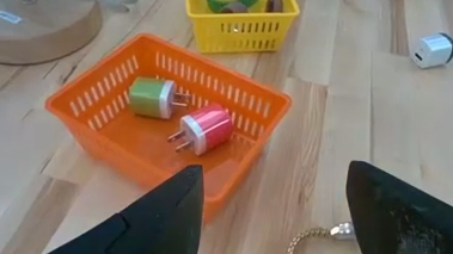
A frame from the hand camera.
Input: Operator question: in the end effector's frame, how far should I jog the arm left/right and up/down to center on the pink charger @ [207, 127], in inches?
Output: Left 1.6 inches; down 2.5 inches
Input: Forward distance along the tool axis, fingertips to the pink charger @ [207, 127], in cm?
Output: 19.2 centimetres
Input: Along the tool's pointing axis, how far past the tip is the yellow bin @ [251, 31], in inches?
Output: 12.3 inches
